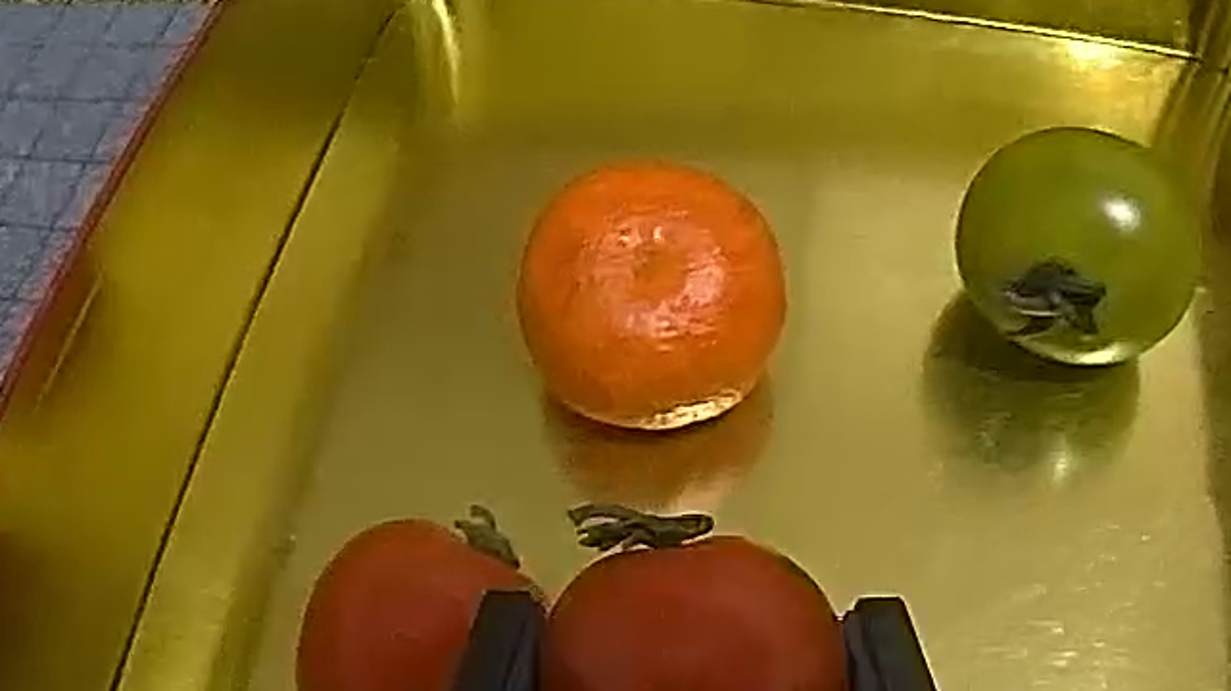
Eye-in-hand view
Input: How wide is the tangerine at pixel 655,290, for grasping purposes, in millimetres? Return JSON.
Output: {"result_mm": 37}
Input: Range to the tangerine at pixel 655,290, in millimetres? Return JSON.
Output: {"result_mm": 156}
Input: The green tomato at pixel 1070,221 vs the red tomato at pixel 698,688, which is nearer the lens? Return JSON.
Output: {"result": "red tomato"}
